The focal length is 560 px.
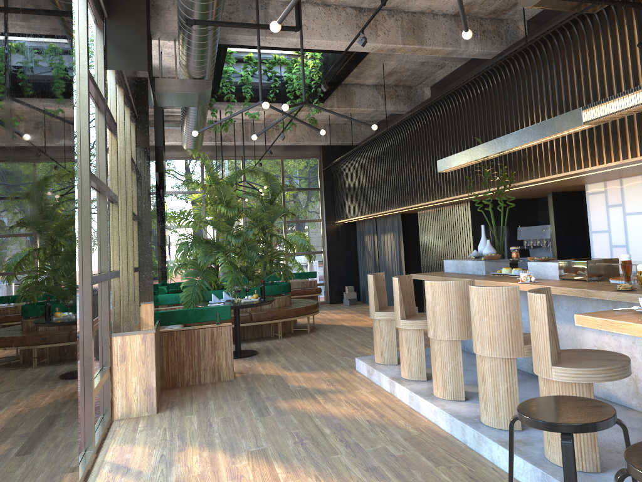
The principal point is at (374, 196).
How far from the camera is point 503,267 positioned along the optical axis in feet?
18.7

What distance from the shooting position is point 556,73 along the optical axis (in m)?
5.73

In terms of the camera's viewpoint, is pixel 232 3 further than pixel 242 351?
No

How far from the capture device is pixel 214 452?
411 cm

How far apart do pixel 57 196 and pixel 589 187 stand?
21.0 ft

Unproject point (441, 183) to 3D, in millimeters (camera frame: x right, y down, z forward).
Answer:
(1013, -194, 8421)

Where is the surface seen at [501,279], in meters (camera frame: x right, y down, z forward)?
(1.21, 0.79, 5.26)

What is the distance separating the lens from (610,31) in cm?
498

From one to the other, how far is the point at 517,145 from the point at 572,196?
2923 millimetres

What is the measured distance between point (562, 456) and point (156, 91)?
5.74 metres

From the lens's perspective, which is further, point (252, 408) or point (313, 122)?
point (313, 122)

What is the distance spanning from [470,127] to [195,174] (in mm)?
8165

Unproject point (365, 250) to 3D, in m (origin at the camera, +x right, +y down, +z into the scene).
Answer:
(-0.21, 1.32, 13.51)

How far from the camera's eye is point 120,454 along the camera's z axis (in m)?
4.18

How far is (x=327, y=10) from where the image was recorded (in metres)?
6.91

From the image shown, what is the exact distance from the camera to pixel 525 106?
6.29 m

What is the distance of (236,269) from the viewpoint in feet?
31.2

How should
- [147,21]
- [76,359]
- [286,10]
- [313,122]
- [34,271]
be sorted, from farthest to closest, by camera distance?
[313,122] → [147,21] → [286,10] → [76,359] → [34,271]

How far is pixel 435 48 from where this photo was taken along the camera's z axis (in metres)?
7.36

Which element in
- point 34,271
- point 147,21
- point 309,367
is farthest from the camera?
point 309,367

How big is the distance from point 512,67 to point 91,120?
174 inches

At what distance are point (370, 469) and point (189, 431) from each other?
6.01ft

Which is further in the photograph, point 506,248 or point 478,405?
point 506,248
